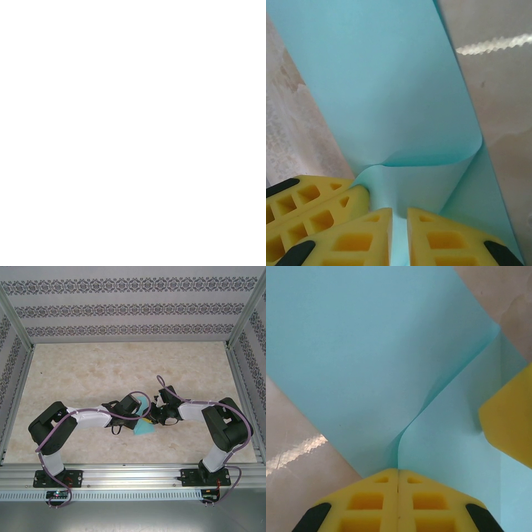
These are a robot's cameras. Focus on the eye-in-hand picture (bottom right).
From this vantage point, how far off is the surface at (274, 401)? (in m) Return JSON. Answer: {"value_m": 0.090}
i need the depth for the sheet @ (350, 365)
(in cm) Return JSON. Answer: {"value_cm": 9.6}
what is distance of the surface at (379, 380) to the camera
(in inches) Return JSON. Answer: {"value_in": 3.8}
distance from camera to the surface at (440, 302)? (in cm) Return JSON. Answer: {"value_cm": 10.3}
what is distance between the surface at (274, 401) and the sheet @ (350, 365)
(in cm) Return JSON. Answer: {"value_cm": 3.5}
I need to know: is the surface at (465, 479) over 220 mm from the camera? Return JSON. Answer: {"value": false}
